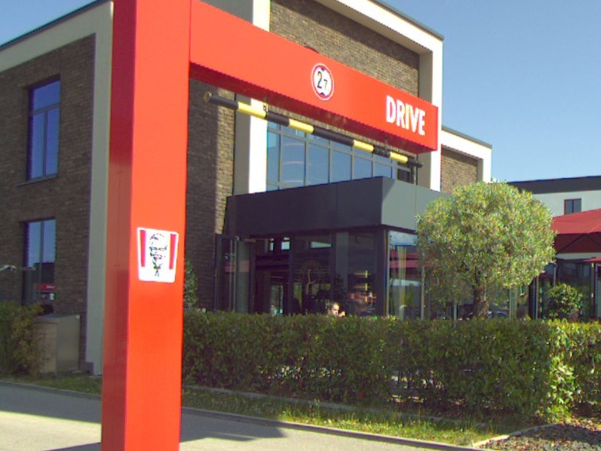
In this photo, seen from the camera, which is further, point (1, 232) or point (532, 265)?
point (1, 232)

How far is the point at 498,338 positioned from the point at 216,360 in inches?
218

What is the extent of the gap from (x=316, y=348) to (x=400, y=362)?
4.57ft

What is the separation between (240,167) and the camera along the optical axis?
17094 mm

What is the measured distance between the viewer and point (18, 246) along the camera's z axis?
16.8 m

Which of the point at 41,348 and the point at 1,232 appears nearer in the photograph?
the point at 41,348

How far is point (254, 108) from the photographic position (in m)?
5.37

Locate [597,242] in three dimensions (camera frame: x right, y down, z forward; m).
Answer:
(6.20, 0.34, 15.25)

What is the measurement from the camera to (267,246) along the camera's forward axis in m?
32.1

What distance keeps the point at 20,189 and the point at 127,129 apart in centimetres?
1302

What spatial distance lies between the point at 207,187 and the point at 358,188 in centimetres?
391

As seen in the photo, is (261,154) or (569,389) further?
(261,154)

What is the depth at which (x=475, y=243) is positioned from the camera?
10382mm

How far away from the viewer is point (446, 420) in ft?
27.6

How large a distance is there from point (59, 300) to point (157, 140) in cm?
1145

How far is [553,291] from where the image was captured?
19172 millimetres

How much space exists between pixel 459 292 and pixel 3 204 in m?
11.0

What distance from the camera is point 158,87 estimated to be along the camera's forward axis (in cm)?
465

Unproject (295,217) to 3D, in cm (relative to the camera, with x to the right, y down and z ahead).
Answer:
(-8, -15, 1540)

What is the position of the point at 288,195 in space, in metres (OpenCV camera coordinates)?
(-0.24, -0.58, 15.62)

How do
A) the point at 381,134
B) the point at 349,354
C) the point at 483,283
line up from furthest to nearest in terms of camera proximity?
the point at 483,283
the point at 349,354
the point at 381,134

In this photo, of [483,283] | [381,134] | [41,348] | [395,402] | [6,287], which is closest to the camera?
[381,134]

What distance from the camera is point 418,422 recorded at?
826cm
